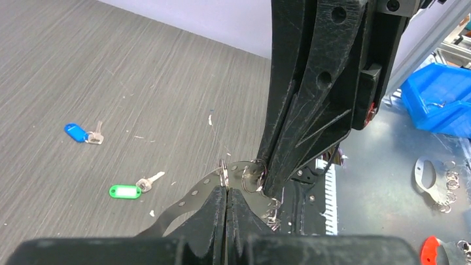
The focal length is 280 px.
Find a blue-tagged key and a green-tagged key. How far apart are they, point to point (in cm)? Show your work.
Blue-tagged key: pixel (74, 131), depth ~ 48.9 cm
Green-tagged key: pixel (129, 192), depth ~ 45.4 cm
Difference in the image plane ~ 14.9 cm
Depth difference = 48.9 - 45.4 = 3.5 cm
Total distance = sqrt(difference in the image plane**2 + depth difference**2) = sqrt(14.9**2 + 3.5**2) = 15.3 cm
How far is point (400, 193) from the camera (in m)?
0.600
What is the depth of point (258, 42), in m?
0.752
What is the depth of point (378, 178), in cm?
60.9
